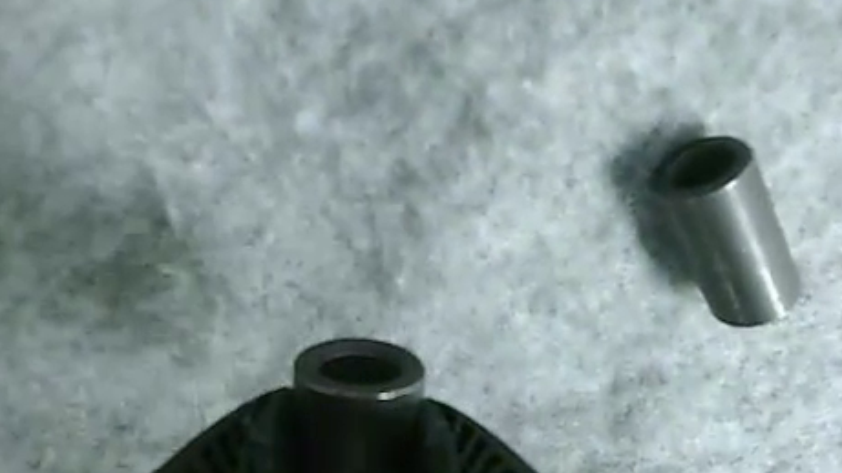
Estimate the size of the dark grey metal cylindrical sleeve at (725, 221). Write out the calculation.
Physical span ≈ 3.7 cm
Endpoints: (691, 141), (769, 320)
Apparent span = √((769 - 691)² + (320 - 141)²) = 195 px
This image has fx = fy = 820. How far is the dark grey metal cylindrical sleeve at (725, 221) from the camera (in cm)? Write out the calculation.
Depth = focal length × physical span / apparent span = 820 × 3.7 / 195 = 15.6 cm
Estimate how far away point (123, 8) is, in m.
0.132
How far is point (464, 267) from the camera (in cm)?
16.2
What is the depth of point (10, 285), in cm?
15.4
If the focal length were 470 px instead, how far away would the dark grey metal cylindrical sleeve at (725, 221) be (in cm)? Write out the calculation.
Depth = focal length × physical span / apparent span = 470 × 3.7 / 195 = 8.9 cm
